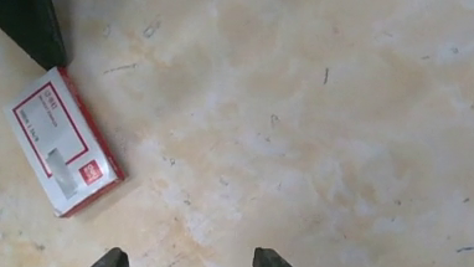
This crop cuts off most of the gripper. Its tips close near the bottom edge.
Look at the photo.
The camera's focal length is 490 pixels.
The small red-edged box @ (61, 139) lies ahead of the gripper tips, along the gripper axis, by 10 cm.
